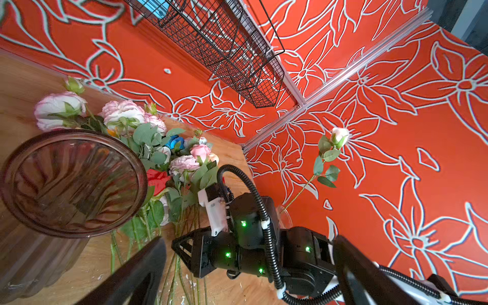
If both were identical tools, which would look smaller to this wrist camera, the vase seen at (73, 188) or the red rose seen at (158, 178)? the red rose
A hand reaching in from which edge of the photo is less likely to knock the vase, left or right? right
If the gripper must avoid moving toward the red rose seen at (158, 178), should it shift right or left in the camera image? right
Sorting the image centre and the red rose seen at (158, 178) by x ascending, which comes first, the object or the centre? the object
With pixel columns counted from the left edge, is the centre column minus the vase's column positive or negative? positive
